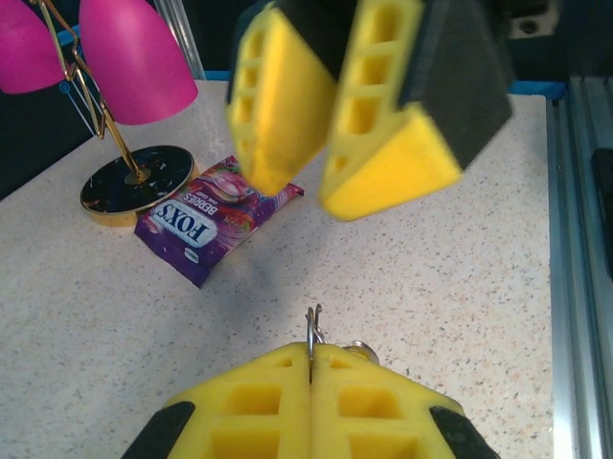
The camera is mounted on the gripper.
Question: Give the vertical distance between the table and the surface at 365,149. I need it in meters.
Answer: 0.230 m

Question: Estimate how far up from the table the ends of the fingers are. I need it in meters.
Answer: 0.195 m

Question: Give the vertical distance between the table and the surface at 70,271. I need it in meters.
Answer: 0.000 m

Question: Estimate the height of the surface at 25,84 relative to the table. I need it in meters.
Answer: 0.150 m

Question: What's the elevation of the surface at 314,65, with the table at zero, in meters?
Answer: 0.229 m

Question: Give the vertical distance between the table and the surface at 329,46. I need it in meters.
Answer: 0.232 m

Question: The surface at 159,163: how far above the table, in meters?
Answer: 0.019 m

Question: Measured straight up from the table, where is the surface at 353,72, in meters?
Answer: 0.243 m

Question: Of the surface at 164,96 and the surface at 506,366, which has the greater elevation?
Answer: the surface at 164,96

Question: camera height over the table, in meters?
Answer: 0.283 m

